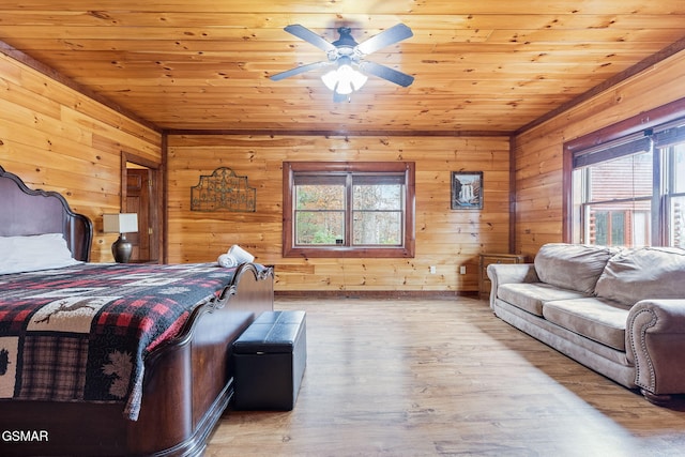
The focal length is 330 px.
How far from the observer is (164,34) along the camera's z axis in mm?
2539

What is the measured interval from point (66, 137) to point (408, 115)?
386 centimetres

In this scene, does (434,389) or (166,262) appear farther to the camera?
(166,262)

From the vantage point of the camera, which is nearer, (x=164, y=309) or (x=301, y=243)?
(x=164, y=309)

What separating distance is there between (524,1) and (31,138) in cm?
415

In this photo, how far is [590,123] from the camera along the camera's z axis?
366 cm

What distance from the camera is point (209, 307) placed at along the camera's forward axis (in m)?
1.67

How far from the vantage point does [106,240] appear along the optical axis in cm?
387

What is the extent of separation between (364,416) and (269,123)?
3.98 meters

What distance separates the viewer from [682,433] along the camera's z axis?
1740mm

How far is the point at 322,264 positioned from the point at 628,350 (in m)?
3.63

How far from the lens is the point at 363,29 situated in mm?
2467

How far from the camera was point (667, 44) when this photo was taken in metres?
2.67

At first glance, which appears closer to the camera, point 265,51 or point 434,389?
point 434,389

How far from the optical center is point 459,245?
505 cm

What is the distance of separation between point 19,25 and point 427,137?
4.54 metres

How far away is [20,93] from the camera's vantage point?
2834 millimetres

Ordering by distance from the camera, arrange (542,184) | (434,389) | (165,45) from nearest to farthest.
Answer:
(434,389), (165,45), (542,184)

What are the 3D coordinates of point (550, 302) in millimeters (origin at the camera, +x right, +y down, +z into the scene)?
(1910, 677, 2986)

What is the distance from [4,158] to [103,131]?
1226mm

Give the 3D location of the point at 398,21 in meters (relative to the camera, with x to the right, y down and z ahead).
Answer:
(0.41, -1.52, 2.39)

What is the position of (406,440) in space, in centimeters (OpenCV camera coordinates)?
(33, 111, 170)

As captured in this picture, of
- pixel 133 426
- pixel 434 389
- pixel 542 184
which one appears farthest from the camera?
pixel 542 184
